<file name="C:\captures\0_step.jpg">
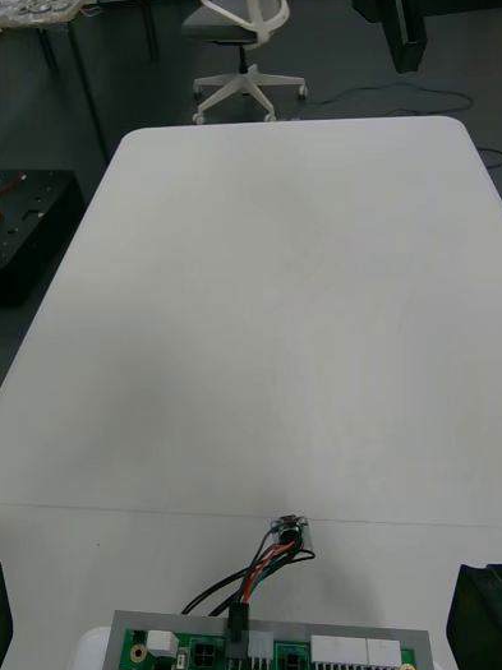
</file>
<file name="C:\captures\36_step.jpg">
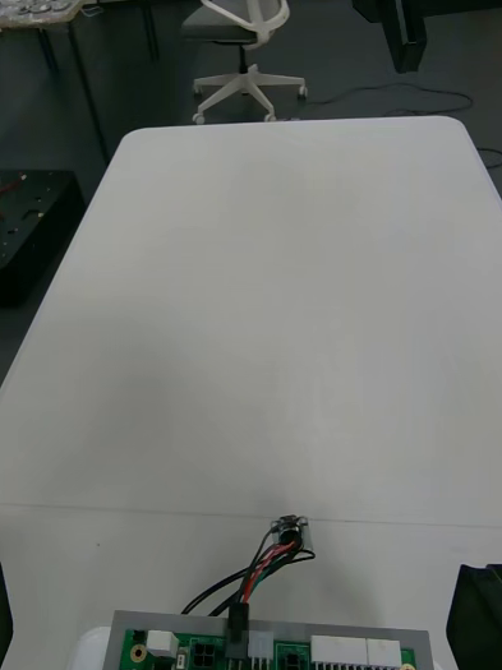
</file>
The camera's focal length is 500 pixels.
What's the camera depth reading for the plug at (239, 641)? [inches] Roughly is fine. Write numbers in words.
Eleven inches.

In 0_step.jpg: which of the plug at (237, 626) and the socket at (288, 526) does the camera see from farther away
The socket.

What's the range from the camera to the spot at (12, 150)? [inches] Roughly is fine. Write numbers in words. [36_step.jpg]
One hundred four inches.

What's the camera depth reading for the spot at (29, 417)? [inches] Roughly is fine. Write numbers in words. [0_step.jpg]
Twenty-four inches.

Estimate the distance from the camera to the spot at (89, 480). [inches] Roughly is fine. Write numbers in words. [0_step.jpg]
Twenty-one inches.

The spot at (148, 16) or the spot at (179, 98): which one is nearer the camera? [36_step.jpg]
The spot at (179, 98).

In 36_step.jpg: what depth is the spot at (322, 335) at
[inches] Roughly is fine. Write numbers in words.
Twenty-six inches.

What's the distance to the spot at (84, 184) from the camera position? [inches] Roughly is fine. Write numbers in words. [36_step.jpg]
Ninety-two inches.

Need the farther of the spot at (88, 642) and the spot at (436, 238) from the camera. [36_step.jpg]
The spot at (436, 238).

